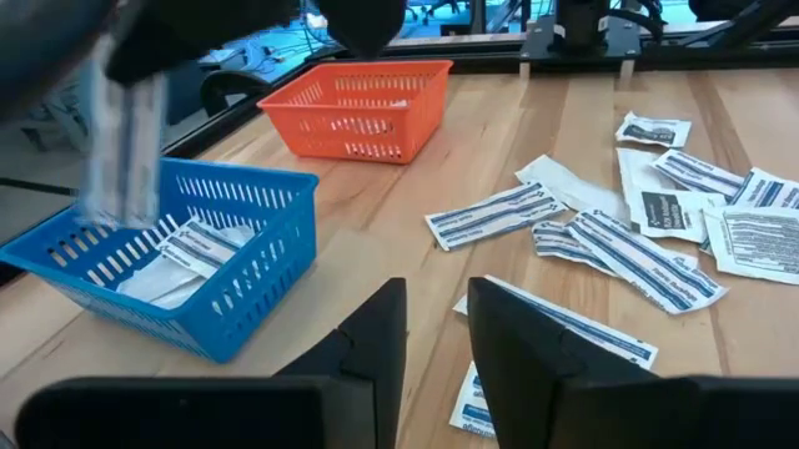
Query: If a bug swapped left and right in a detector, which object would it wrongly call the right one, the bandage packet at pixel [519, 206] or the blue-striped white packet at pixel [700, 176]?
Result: The bandage packet.
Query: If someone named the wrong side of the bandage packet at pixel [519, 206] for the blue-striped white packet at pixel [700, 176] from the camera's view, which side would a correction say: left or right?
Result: Right.
